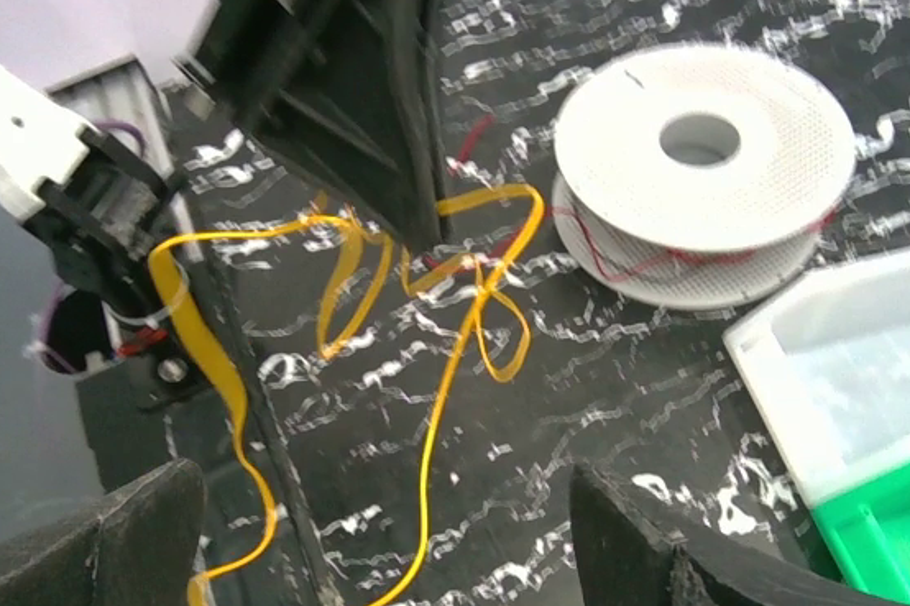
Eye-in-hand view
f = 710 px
[request] Estimate depth: the white spool. Measure in mm. Number only.
[reply] 478
[request] How wide must the gripper open to fit around the white spool? Measure in mm. Number only.
[reply] 190
